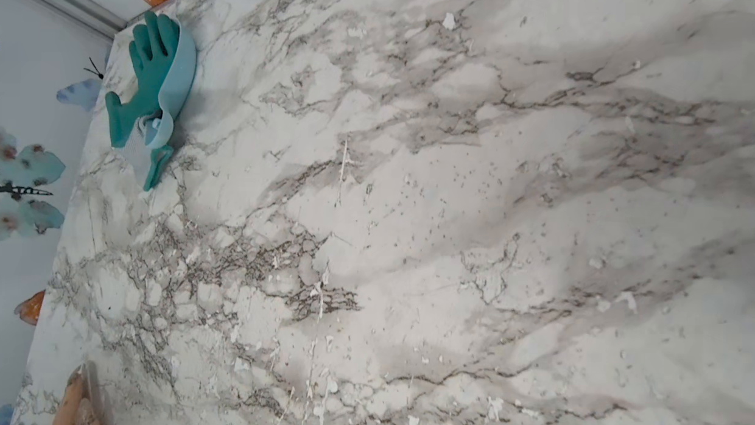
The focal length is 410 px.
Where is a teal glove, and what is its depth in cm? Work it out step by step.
Location: (154, 37)
Endpoints: (114, 147), (168, 18)
Apparent span = √((168 - 114)² + (147 - 18)²) = 140 px
Actual span ≈ 15.3 cm
Distance = focal length · actual span / apparent span = 410 · 15.3 / 140 = 44.8 cm
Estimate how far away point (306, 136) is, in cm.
33.1
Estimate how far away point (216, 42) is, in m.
0.452
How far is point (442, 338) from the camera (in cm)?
23.0
